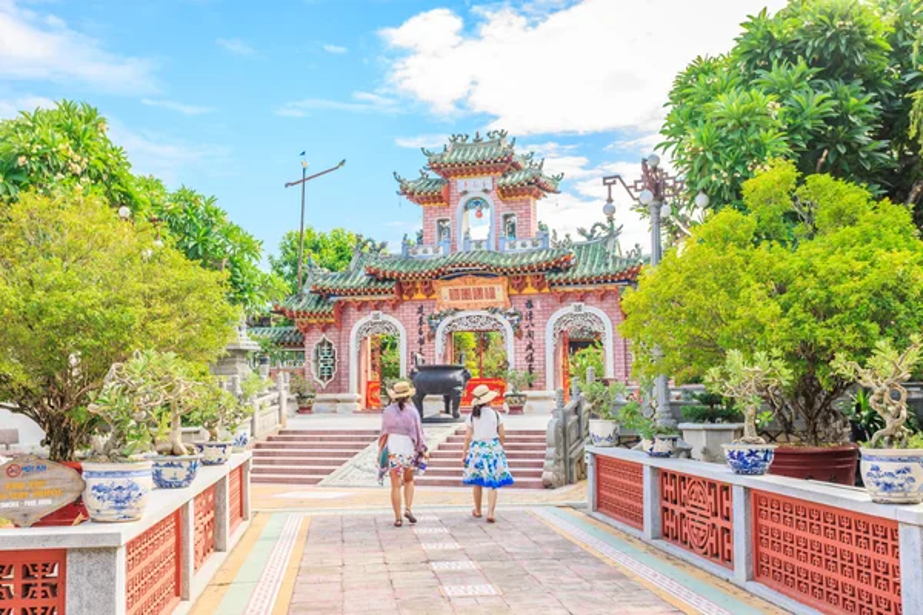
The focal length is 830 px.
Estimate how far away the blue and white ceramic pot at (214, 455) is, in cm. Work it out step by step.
Edge pixels: (197, 445), (232, 445)
Real size ~ 29.4 cm
Size in the image = 232 - 197 = 35 px
Distance from the camera = focal length * real size / size in the image = 830 * 29.4 / 35 = 697.2 cm
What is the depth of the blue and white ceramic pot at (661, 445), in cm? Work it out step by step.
Edge pixels: (641, 445), (677, 446)
Real size ~ 31.1 cm
Size in the image = sqrt((677 - 641)**2 + (446 - 445)**2) = 36 px
Distance from the camera = focal length * real size / size in the image = 830 * 31.1 / 36 = 717.0 cm
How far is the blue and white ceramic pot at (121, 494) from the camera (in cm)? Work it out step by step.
Edge pixels: (84, 489), (151, 489)
Real size ~ 30.1 cm
Size in the image = 151 - 84 = 67 px
Distance from the camera = focal length * real size / size in the image = 830 * 30.1 / 67 = 372.9 cm
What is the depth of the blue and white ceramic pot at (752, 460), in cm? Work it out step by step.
Edge pixels: (724, 457), (773, 460)
Real size ~ 32.4 cm
Size in the image = sqrt((773 - 724)**2 + (460 - 457)**2) = 49 px
Distance from the camera = focal length * real size / size in the image = 830 * 32.4 / 49 = 548.8 cm
